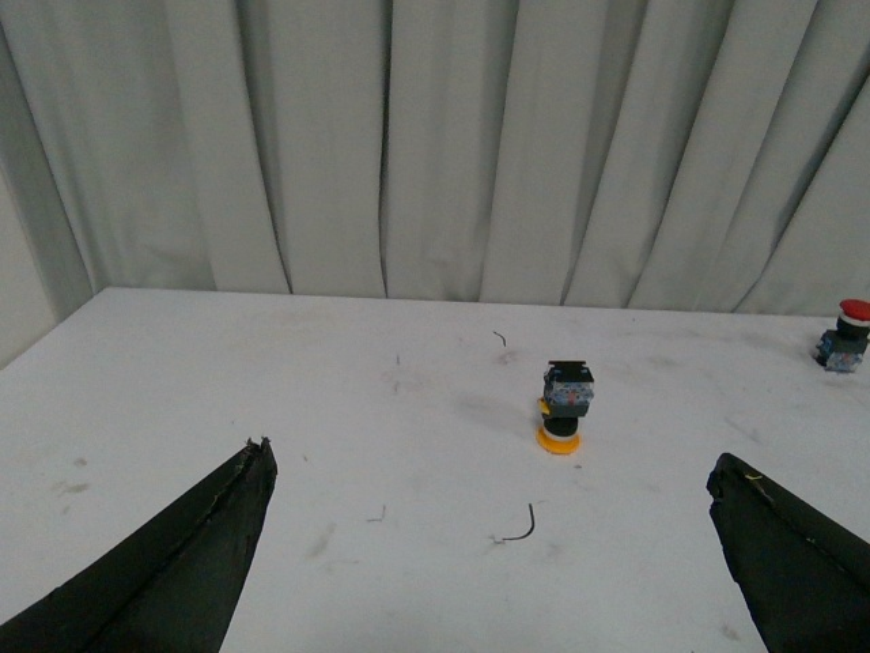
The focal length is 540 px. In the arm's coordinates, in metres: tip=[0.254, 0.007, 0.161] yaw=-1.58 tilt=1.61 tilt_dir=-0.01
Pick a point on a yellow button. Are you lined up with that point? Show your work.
Yellow button: pixel (564, 404)
Going straight down, the gripper lands: below the image
Gap right in the image: about 0.105 m
Gap up in the image: about 0.288 m
Image right, in the arm's axes = (cos(yaw), sin(yaw)) = (cos(-1.58), sin(-1.58)) = (-0.009, -1.000)
Image up, in the arm's axes = (-sin(yaw), cos(yaw)) = (1.000, -0.009)
Move = gap right * image right + gap up * image up = 0.105 * (-0.009, -1.000) + 0.288 * (1.000, -0.009) = (0.287, -0.108) m
New position = tip + move = (0.254, 0.007) + (0.287, -0.108) = (0.541, -0.101) m
Distance to move = sqrt(0.287^2 + (-0.108)^2) = 0.307 m
Lined up (within 0.02 m)? 0.307 >= 0.02, so no
